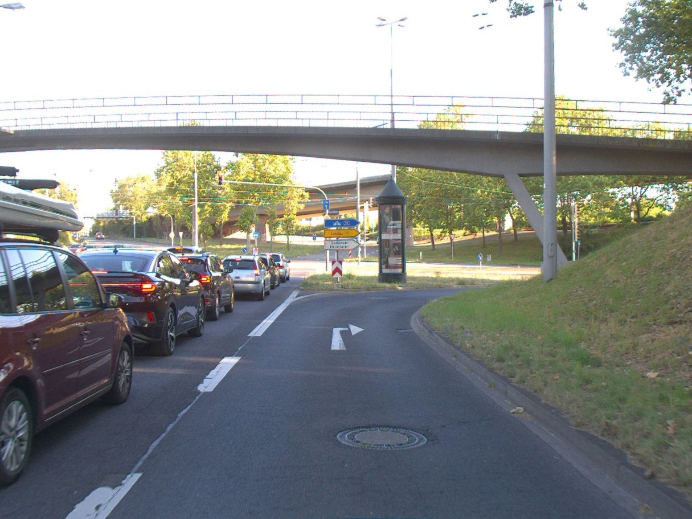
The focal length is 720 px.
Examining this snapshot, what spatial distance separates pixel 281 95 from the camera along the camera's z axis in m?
29.1

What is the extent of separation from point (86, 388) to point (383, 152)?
2391 centimetres

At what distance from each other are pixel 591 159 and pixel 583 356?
65.9 feet

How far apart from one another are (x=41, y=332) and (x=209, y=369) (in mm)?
4028

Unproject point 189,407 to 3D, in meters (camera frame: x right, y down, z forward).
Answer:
(-1.50, 1.35, 6.89)

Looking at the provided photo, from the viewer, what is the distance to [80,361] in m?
6.12

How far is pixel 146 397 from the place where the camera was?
7334 mm

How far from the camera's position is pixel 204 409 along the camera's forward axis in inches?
269

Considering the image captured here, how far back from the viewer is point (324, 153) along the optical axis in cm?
3001

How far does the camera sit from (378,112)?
3197 centimetres

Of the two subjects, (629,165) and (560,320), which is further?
(629,165)

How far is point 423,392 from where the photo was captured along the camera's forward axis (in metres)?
7.91

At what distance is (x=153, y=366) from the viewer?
9633 millimetres

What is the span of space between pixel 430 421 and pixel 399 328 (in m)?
8.59

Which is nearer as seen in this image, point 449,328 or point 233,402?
point 233,402

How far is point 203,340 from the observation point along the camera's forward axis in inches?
486

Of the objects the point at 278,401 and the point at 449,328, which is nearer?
the point at 278,401

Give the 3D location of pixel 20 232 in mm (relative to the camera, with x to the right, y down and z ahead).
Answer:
(-2429, -189, 5361)

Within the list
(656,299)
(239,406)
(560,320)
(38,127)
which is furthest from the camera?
(38,127)

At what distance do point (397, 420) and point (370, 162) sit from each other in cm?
2487

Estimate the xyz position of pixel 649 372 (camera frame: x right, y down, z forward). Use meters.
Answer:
(3.39, 1.20, 8.08)

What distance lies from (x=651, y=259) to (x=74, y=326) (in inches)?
516

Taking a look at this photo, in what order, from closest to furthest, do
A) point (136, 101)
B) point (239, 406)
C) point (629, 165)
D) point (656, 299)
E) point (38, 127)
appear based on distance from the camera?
point (239, 406) → point (656, 299) → point (629, 165) → point (136, 101) → point (38, 127)
